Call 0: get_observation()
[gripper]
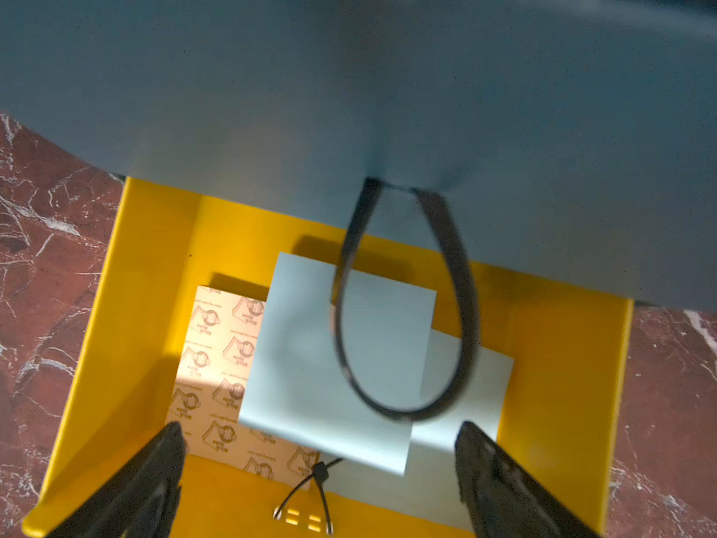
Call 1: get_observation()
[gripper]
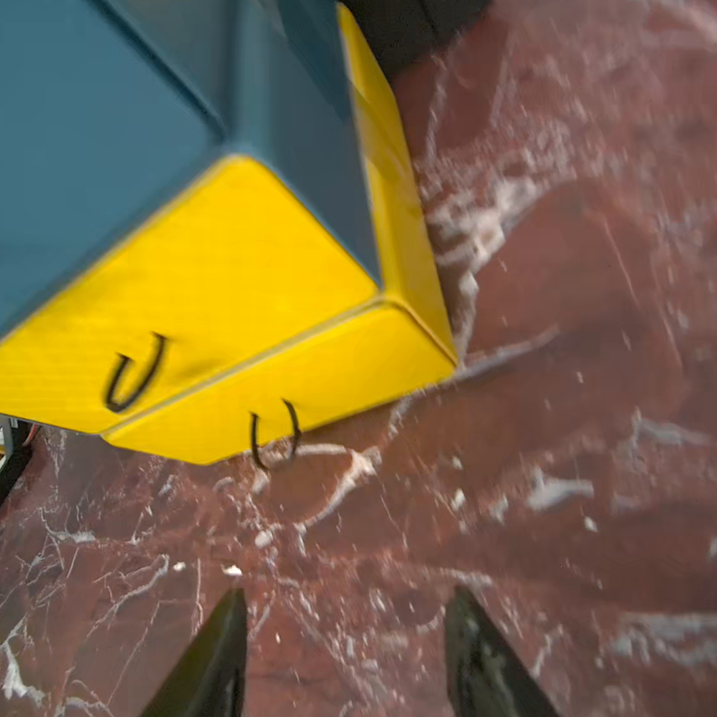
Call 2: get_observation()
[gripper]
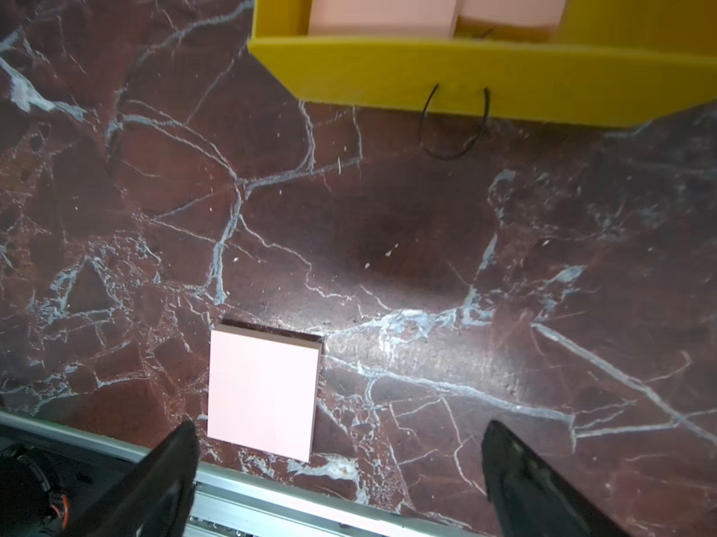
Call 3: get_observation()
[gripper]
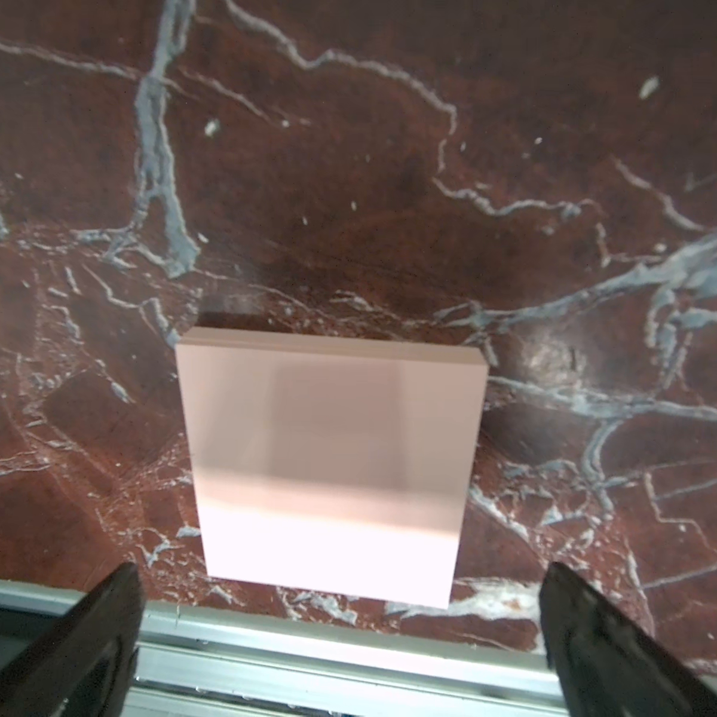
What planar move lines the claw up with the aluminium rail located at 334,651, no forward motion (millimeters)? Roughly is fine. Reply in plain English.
Relative to where the gripper currently aims, the aluminium rail located at 334,651 lies 3mm left and 74mm down.
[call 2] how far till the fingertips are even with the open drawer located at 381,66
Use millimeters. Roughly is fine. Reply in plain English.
Along the gripper's pointing direction, the open drawer located at 381,66 lies ahead of the fingertips by 89mm.
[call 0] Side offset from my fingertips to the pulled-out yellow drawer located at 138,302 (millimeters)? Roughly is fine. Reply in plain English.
The horizontal offset in the image from the tool tip to the pulled-out yellow drawer located at 138,302 is 78mm left.
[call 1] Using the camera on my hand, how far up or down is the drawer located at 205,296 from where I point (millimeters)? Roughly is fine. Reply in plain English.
Measured in the wrist cam image, the drawer located at 205,296's vertical distance from the end effector's aim line is 40mm up.
